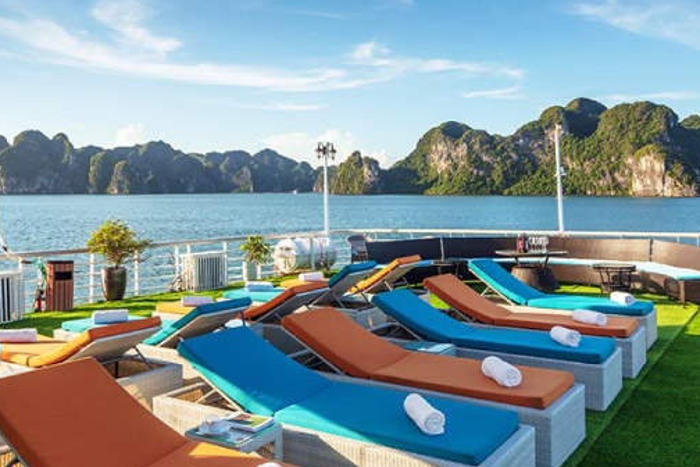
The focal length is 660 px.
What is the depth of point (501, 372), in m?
3.62
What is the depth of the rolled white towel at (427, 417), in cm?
289.8
